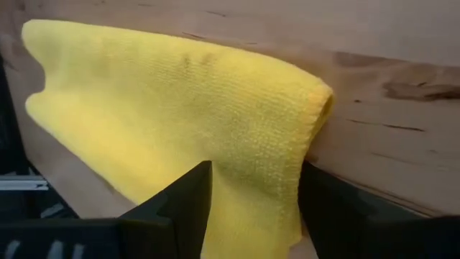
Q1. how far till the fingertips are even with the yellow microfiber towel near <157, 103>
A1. 4.2 centimetres

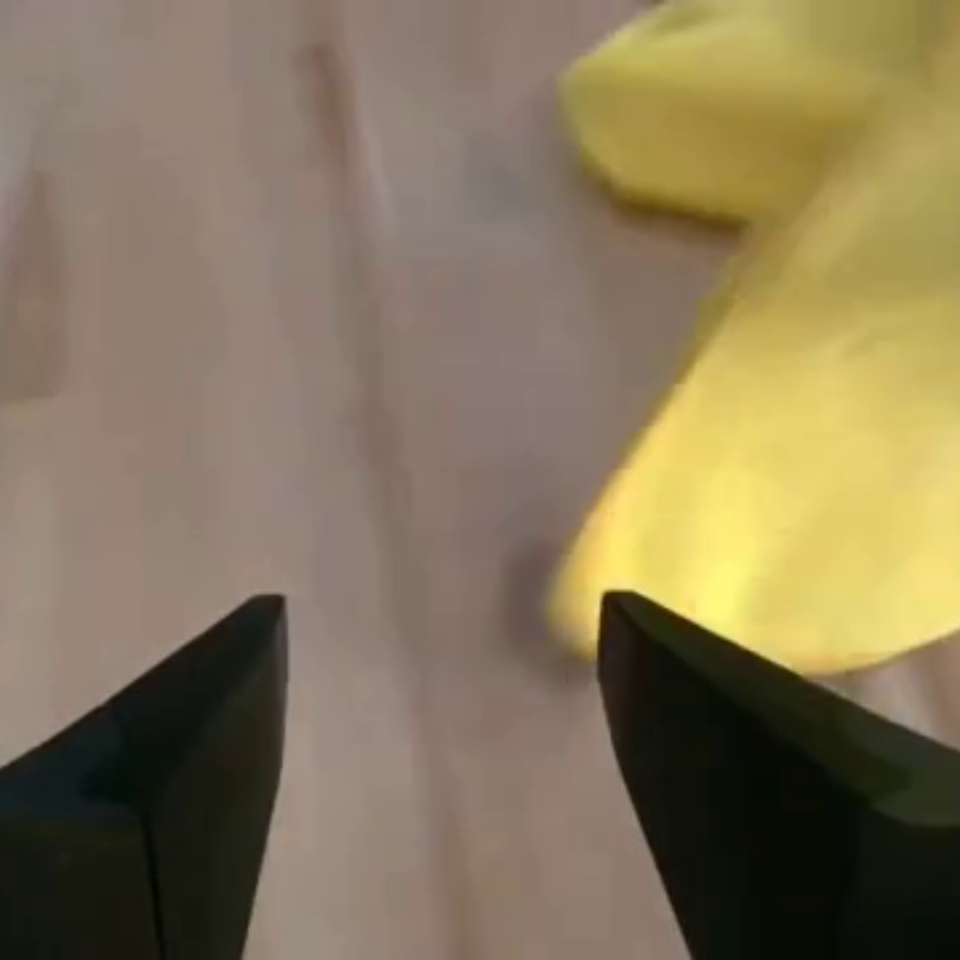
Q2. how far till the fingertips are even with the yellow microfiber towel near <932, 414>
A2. 5.1 centimetres

